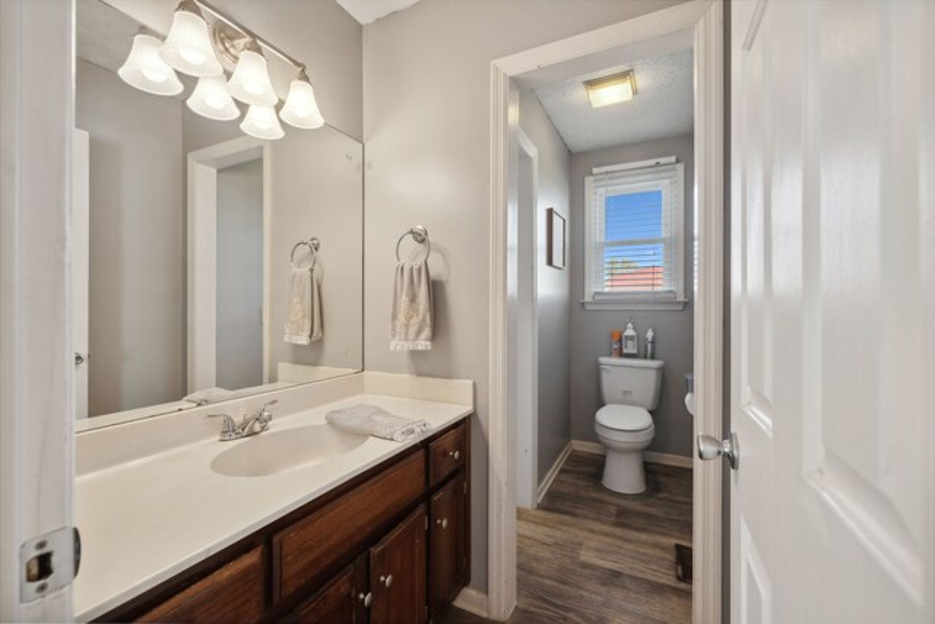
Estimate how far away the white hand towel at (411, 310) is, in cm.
152.8
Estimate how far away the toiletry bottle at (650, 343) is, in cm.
280.1
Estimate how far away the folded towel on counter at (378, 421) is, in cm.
118.7
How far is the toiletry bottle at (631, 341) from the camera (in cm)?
284.4
